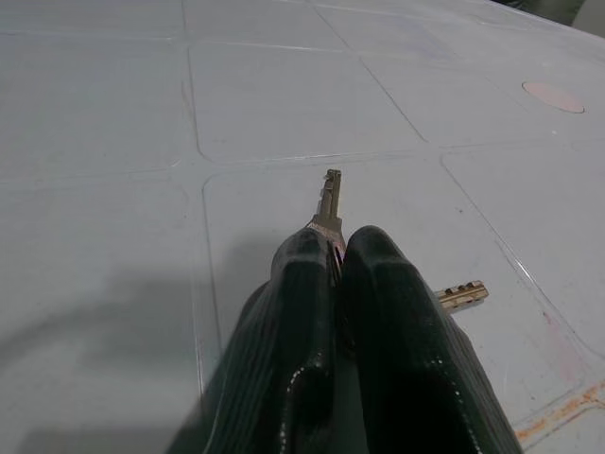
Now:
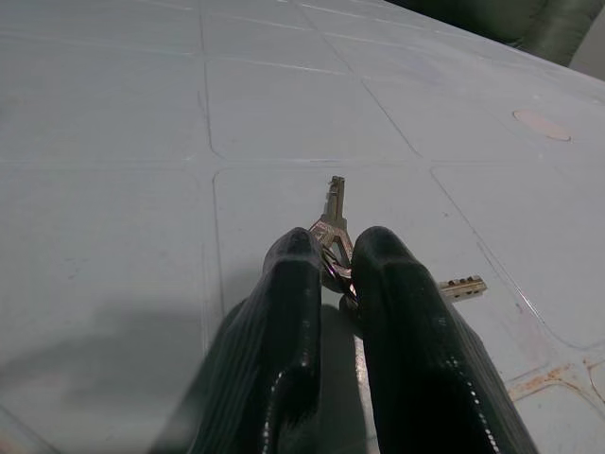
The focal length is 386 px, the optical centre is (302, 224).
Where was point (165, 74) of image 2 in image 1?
[145, 65]
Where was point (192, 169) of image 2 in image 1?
[178, 178]
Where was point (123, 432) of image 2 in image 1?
out of view
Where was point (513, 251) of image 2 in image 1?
[534, 248]
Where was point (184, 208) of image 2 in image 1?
[172, 226]
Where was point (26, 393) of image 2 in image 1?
out of view
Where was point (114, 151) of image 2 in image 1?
[90, 162]
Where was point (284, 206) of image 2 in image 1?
[282, 215]
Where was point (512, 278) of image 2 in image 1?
[536, 281]
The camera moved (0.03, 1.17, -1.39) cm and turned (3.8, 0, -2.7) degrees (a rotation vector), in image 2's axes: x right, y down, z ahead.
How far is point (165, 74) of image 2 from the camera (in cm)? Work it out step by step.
Same point in image 1: (145, 65)
Lens distortion: small
With the camera's turn undone = (145, 65) rotated by (-3.8, 0, 2.7) degrees = (156, 87)
Shift in y = 87 − 74 = 13 px
Pixels from centre = 87 − 224 = -137 px
Depth = (focal length × move down − pixels from centre × move ahead) / shift = (386 × 1.17 − (-137) × (-1.39)) / 13 = (451.62 − 190.43) / 13 = 261.19 / 13 = 20.1 cm
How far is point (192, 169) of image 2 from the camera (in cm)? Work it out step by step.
Same point in image 1: (178, 178)
Lens distortion: small
With the camera's turn undone = (178, 178) rotated by (-3.8, 0, 2.7) degrees = (180, 198)
Shift in y = 198 − 169 = 29 px
Pixels from centre = 198 − 224 = -26 px
Depth = (focal length × move down − pixels from centre × move ahead) / shift = (386 × 1.17 − (-26) × (-1.39)) / 29 = (451.62 − 36.14) / 29 = 415.48 / 29 = 14.3 cm
